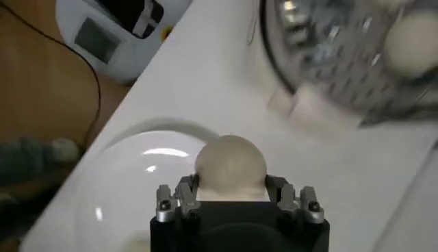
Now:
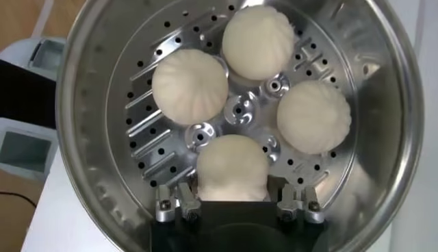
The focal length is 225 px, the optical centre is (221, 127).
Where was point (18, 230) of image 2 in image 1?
[61, 112]
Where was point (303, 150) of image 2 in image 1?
[401, 62]
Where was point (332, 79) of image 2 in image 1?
out of view
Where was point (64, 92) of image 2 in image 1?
out of view
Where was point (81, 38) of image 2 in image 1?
out of view
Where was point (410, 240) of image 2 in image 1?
[424, 192]
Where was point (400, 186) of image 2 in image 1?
out of view
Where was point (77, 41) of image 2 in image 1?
out of view
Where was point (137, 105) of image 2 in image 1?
out of view
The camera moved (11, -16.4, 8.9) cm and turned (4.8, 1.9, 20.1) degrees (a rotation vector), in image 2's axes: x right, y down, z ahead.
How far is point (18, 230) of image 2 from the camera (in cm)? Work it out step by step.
Same point in image 1: (61, 112)
Lens distortion: small
Corrected for the turn = (61, 112) rotated by (-4.8, -1.9, -20.1) degrees = (56, 189)
Disparity in y = 189 - 230 = -41 px
Pixels from centre = 189 - 127 = 62 px
Depth = (focal length * move down - pixels from centre * move ahead) / disparity = (225 * (-16.4) - 62 * 8.9) / (-41) = (-3690 - 551.8) / (-41) = -4241.8 / (-41) = 103.5 cm
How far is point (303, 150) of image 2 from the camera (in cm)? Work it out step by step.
Same point in image 1: (401, 62)
Lens distortion: small
Corrected for the turn = (401, 62) rotated by (-4.8, -1.9, -20.1) degrees = (356, 30)
Disparity in y = 30 - 150 = -120 px
Pixels from centre = 30 - 127 = -97 px
Depth = (focal length * move down - pixels from centre * move ahead) / disparity = (225 * (-16.4) - (-97) * 8.9) / (-120) = (-3690 - (-863.3)) / (-120) = -2826.7 / (-120) = 23.6 cm
